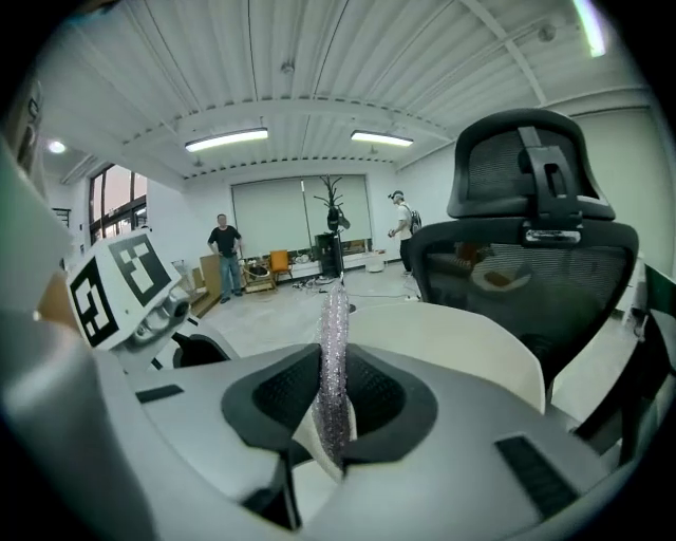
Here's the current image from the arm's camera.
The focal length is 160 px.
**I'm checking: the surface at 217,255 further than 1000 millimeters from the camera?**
Yep

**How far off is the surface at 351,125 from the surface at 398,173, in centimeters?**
About 232.8 centimeters

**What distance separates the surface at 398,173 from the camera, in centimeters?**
About 397.9 centimeters

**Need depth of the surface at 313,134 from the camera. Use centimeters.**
About 239.8 centimeters

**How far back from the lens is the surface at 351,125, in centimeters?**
About 221.3 centimeters

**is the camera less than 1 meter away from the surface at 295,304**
Nope

